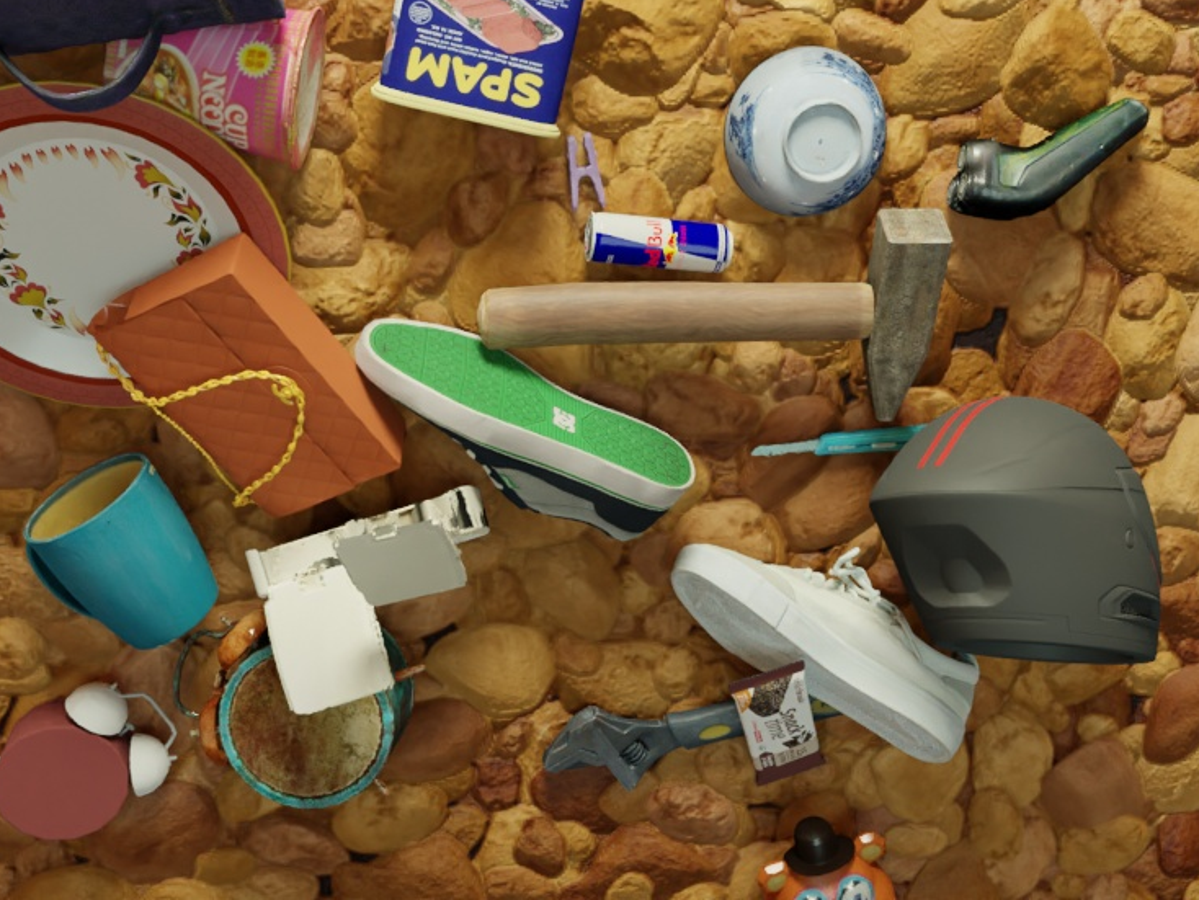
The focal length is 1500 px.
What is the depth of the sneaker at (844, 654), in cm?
106.9
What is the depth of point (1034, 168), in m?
0.99
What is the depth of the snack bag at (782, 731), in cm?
107.7
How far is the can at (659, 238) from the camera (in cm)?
98.3
